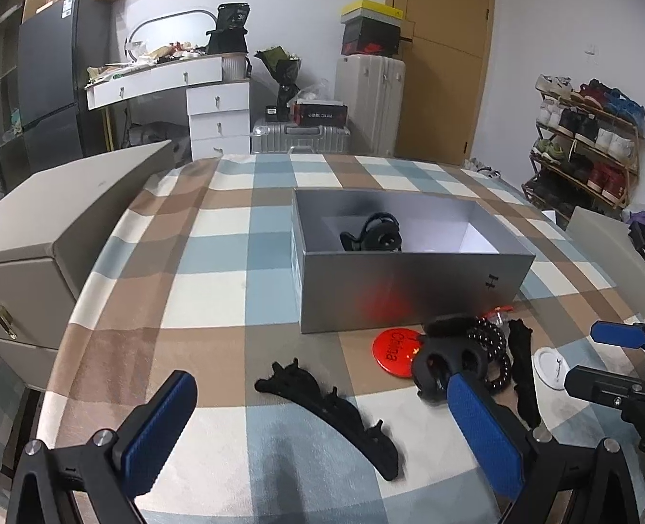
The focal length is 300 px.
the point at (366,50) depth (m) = 1.344
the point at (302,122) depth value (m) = 1.284
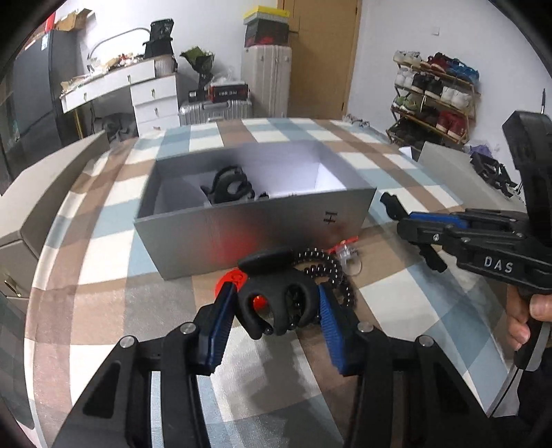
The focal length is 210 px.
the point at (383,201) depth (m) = 0.182
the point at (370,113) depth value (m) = 1.743
